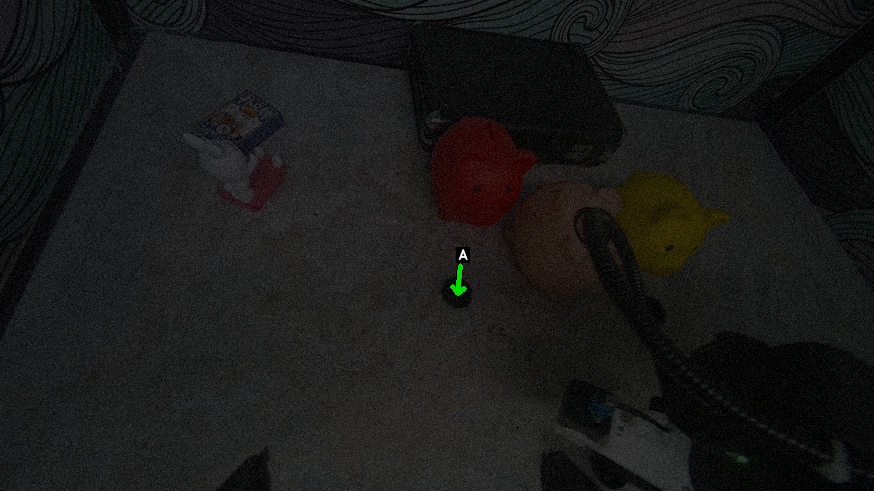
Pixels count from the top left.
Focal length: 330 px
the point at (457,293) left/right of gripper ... right
